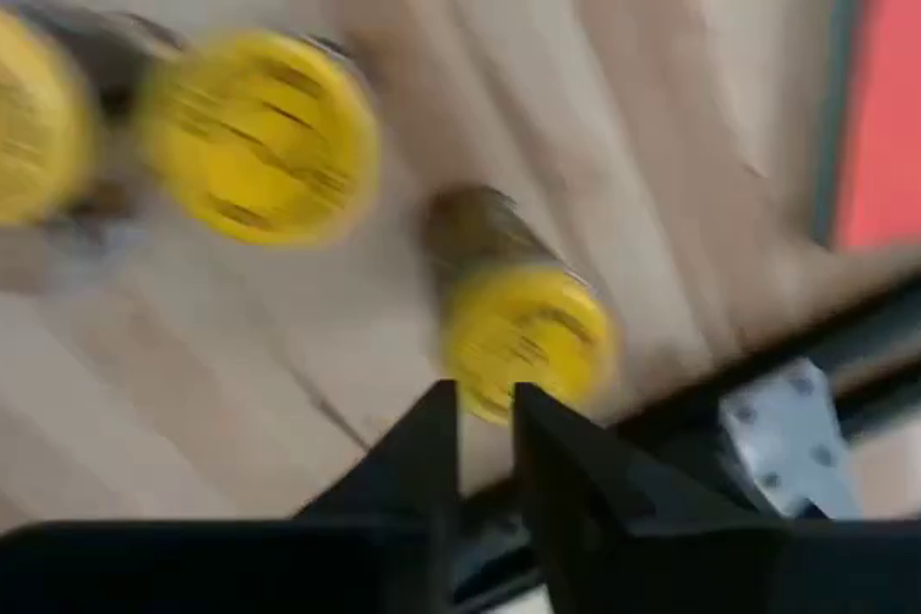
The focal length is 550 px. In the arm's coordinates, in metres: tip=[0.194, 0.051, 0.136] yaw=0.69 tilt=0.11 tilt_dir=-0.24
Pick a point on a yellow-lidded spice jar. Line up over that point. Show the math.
Yellow-lidded spice jar: pixel (526, 324)
Going straight down, the gripper lands at: (463, 303)
Error right in the image ≈ 0.016 m
Error up in the image ≈ -0.004 m
Image right, in the arm's axes = (cos(yaw), sin(yaw)) = (cos(0.69), sin(0.69)) = (0.771, 0.637)
Image up, in the arm's axes = (-sin(yaw), cos(yaw)) = (-0.637, 0.771)
Move = error right · image right + error up · image up = 0.016 · (0.771, 0.637) + (-0.004) · (-0.637, 0.771) = (0.015, 0.007) m
New position = tip + move = (0.194, 0.051) + (0.015, 0.007) = (0.209, 0.058) m
Distance to move = √(0.015² + 0.007²) = 0.017 m
Lined up before the move (within 0.02 m)? 0.017 < 0.02, so yes
